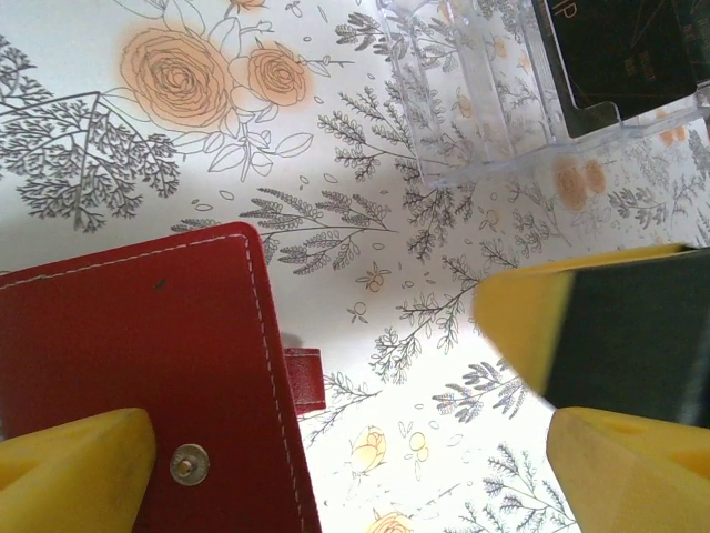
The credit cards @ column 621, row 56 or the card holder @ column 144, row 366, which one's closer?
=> The card holder is nearer the lens.
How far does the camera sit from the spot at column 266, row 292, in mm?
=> 99 mm.
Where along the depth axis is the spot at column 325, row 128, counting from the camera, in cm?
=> The spot at column 325, row 128 sits about 19.3 cm away.
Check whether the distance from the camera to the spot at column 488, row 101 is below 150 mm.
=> nope
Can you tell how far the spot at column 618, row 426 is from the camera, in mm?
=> 80 mm, roughly.
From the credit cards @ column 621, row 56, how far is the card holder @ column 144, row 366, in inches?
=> About 9.6 in, straight-line.
